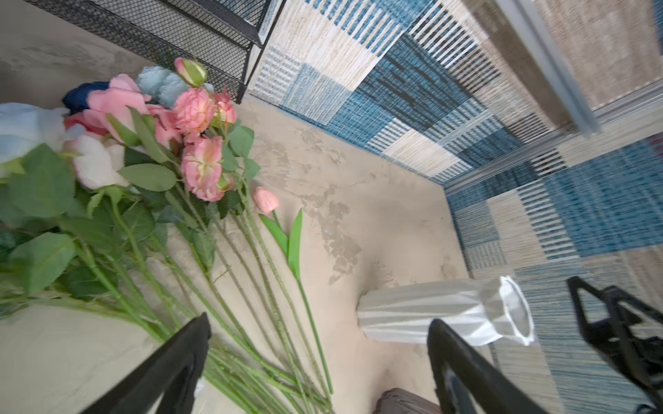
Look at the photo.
### Would shifting the pink bloom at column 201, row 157 a little to the left in the picture bring it closer to the white faceted vase there?
No

### To get the pink bloom sliding toward the white faceted vase, which side of it do I hit, left or right, camera view?
Left

### In pixel coordinates where y counts downward from the top row, which of the pink bloom or the white faceted vase has the larger y value?
The white faceted vase

### Ranking the objects by how close they appear to the image's bottom edge, closest first, does the white faceted vase rank above the pink bloom?
Yes

